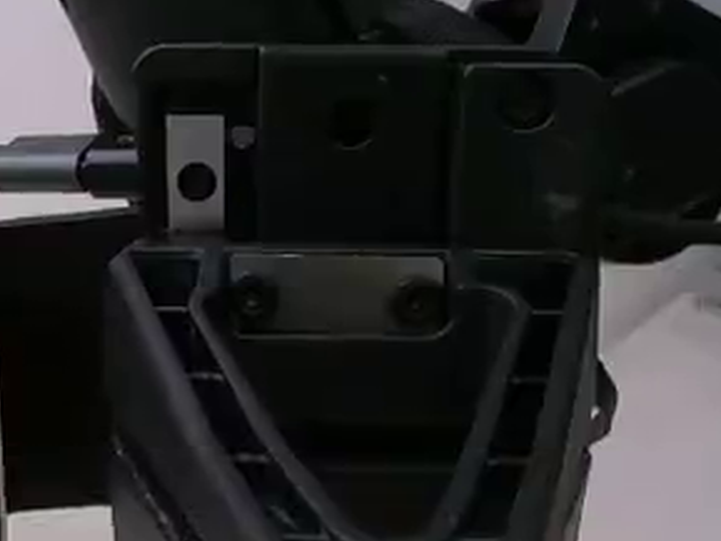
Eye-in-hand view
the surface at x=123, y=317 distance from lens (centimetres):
11.8
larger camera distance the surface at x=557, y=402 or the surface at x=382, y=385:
surface at x=382, y=385
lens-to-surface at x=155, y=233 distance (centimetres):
15.1
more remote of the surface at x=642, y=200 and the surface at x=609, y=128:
surface at x=642, y=200
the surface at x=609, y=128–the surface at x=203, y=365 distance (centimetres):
6.8
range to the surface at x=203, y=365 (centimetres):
10.9
